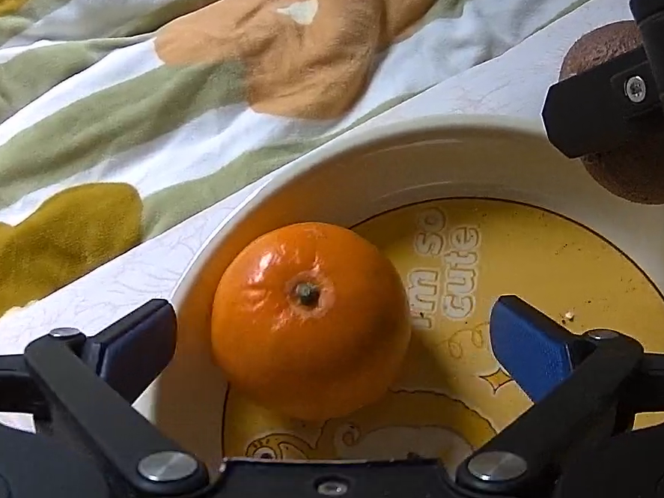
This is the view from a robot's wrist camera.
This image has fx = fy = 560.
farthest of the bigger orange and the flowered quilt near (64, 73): The flowered quilt
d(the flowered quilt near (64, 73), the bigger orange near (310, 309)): 496 millimetres
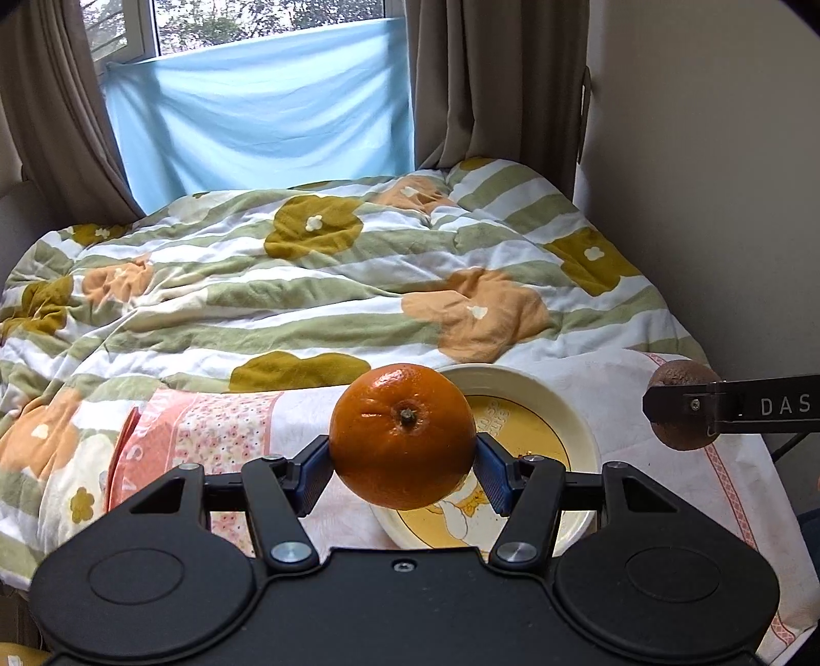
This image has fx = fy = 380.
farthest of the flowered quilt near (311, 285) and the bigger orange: The flowered quilt
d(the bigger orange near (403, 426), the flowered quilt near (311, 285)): 696 millimetres
